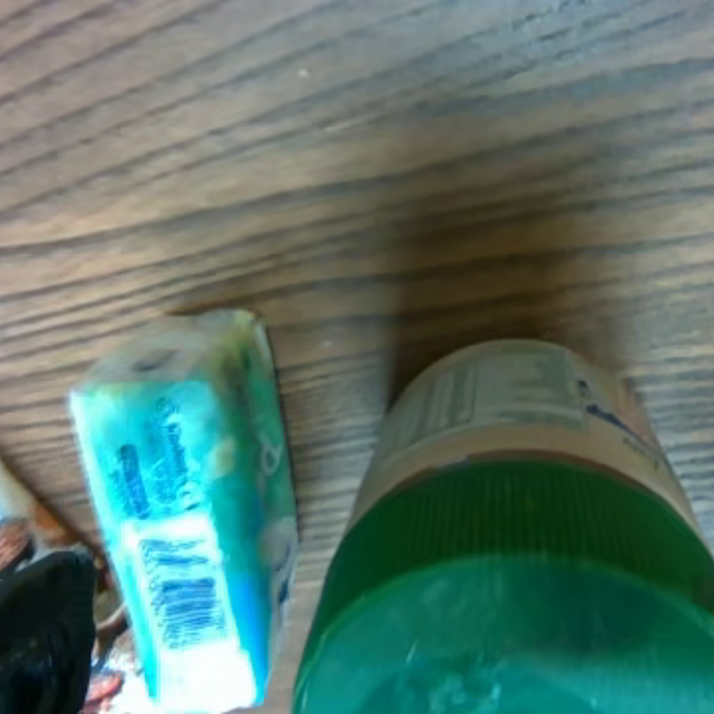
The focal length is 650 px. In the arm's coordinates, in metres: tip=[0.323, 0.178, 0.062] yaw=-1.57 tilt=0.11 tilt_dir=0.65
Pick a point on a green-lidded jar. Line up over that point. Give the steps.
Green-lidded jar: at (524, 597)
Going straight down, the gripper lands at: (451, 398)
Gap right in the image ≈ 0.011 m
Gap up in the image ≈ 0.014 m (measured in the arm's xy plane; from this camera angle, the point appears below the landing spot)
Image right, in the arm's axes = (cos(yaw), sin(yaw)) = (cos(-1.57), sin(-1.57)) = (0.001, -1.000)
Image up, in the arm's axes = (-sin(yaw), cos(yaw)) = (1.000, 0.001)
Move = gap right × image right + gap up × image up = 0.011 × (0.001, -1.000) + 0.014 × (1.000, 0.001) = (0.014, -0.011) m
Target = tip + move = (0.323, 0.178) + (0.014, -0.011) = (0.337, 0.167) m
Distance to move = √(0.014² + (-0.011)²) = 0.018 m
Lined up already (within 0.02 m)? 0.018 < 0.02, so yes
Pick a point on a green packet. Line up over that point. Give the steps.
Green packet: at (175, 399)
Going straight down, the gripper lands at: (451, 398)
Gap right in the image ≈ -0.047 m
Gap up in the image ≈ 0.019 m
Image right, in the arm's axes = (cos(yaw), sin(yaw)) = (cos(-1.57), sin(-1.57)) = (0.001, -1.000)
Image up, in the arm's axes = (-sin(yaw), cos(yaw)) = (1.000, 0.001)
Move = gap right × image right + gap up × image up = -0.047 × (0.001, -1.000) + 0.019 × (1.000, 0.001) = (0.019, 0.047) m
Target = tip + move = (0.323, 0.178) + (0.019, 0.047) = (0.342, 0.225) m
Distance to move = √(0.019² + 0.047²) = 0.051 m
Lined up already (within 0.02 m)? 0.051 ≥ 0.02, so no
